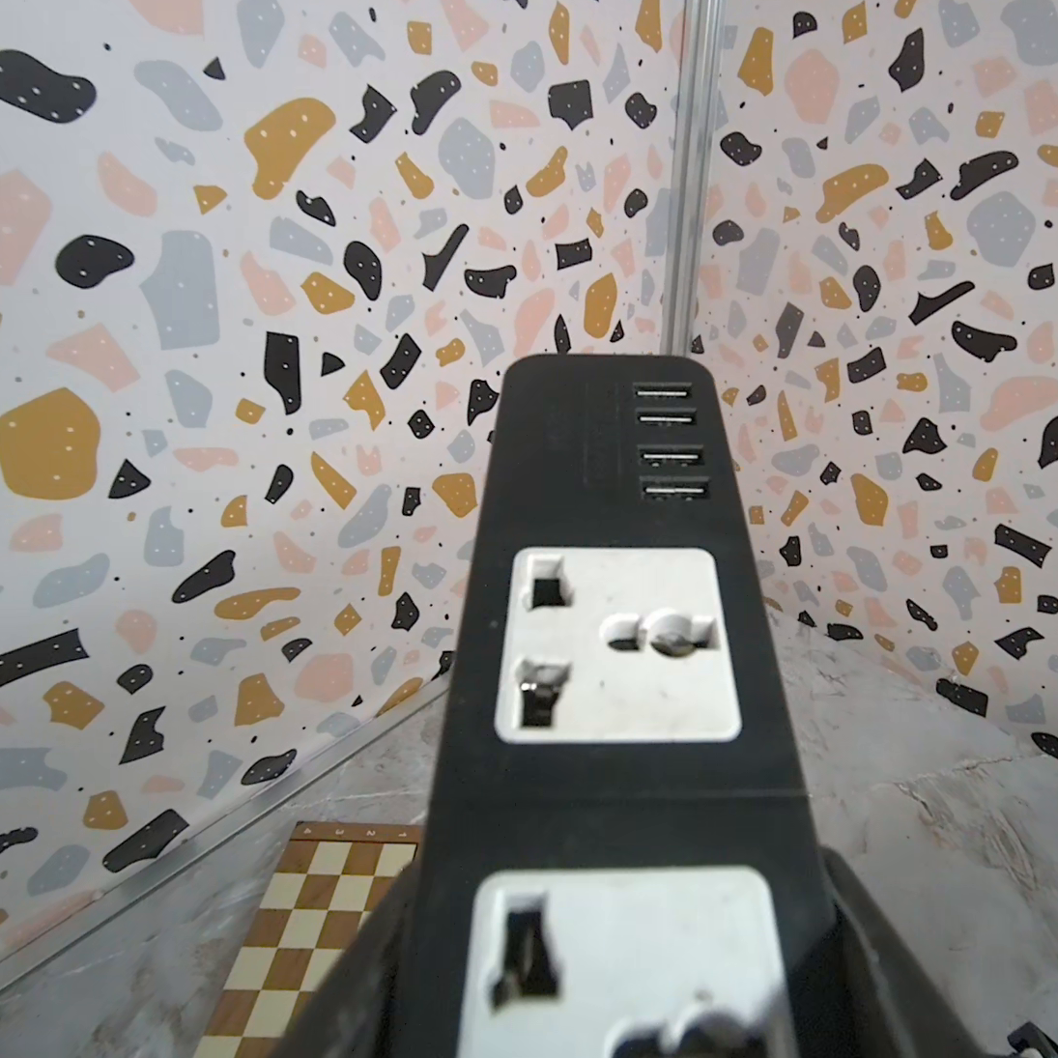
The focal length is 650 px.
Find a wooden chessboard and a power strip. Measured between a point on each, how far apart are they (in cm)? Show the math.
Wooden chessboard: at (342, 862), depth ≈ 50.8 cm
Power strip: at (626, 970), depth ≈ 6.2 cm
Difference in the image plane ≈ 30.4 cm
Depth difference = 50.8 - 6.2 = 44.6 cm
Straight-line distance = √(difference in the image plane² + depth difference²) = √(30.4² + 44.6²) = 54.0 cm
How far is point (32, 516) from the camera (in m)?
0.408
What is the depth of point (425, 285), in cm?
56.8
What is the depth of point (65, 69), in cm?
35.3
